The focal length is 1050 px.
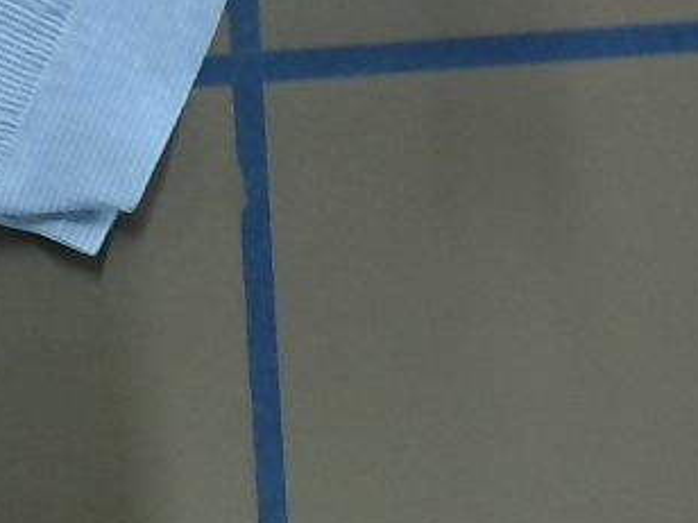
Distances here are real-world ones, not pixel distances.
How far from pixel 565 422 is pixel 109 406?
0.490 feet

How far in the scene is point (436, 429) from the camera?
34.4 centimetres

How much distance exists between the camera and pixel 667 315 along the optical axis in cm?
35.1

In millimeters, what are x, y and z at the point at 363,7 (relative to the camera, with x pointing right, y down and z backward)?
(4, -81, -348)

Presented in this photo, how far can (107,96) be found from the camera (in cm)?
33.6

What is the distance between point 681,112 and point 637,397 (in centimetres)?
9.3

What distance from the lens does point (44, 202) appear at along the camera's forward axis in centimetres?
32.7

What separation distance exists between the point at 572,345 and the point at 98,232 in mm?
158

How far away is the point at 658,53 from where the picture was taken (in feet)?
1.16

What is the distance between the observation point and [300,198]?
0.34 meters

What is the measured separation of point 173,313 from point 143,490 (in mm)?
59

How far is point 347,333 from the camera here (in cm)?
34.4

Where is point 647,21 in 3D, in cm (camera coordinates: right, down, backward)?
(9.4, -7.6, -35.4)

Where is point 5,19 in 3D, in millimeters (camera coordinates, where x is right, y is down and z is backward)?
(-111, -79, -338)

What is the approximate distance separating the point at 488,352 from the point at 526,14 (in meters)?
0.11

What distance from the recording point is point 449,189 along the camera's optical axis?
1.141 feet

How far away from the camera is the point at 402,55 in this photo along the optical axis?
348 millimetres

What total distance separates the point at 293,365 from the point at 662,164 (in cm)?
13.5
